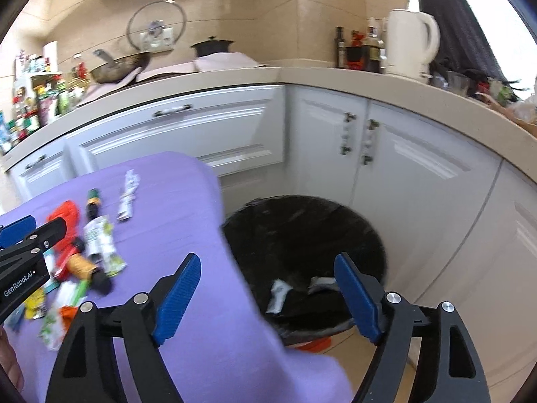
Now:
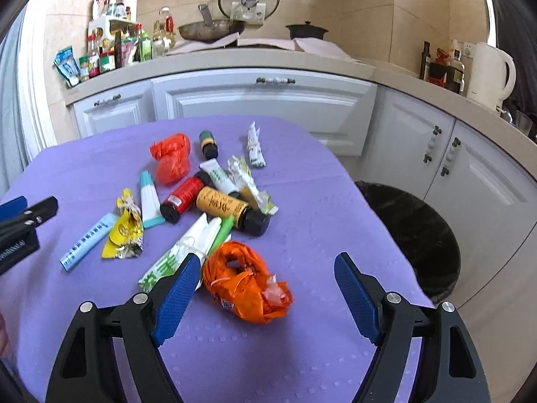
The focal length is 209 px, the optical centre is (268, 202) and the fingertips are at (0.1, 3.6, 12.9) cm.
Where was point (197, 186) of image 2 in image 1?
[73, 252]
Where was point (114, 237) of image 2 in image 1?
[29, 303]
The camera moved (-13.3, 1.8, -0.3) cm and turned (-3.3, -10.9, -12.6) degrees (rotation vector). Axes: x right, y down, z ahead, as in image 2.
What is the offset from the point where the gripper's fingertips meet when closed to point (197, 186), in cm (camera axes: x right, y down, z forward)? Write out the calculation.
Same point in image 1: (73, 252)
Lens distortion: too large to triangulate
Depth by eye ≈ 20.7 cm
Right of the camera ≈ -7.3 cm
Down from the camera ≈ -1.6 cm
Offset = (right, down, depth) - fingertips = (-7.3, -1.6, 20.7) - (0.1, 3.6, 12.9) = (-7.4, -5.2, 7.8) cm
Between the fingers? no
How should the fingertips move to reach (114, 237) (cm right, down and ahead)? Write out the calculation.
Same point in image 1: (29, 303)
Lens distortion: too large to triangulate
Depth by eye ≈ 14.5 cm
Right of the camera ≈ -13.5 cm
Down from the camera ≈ 3.1 cm
Offset = (right, down, depth) - fingertips = (-13.5, 3.1, 14.5) - (0.1, 3.6, 12.9) = (-13.6, -0.5, 1.6) cm
Between the fingers? no
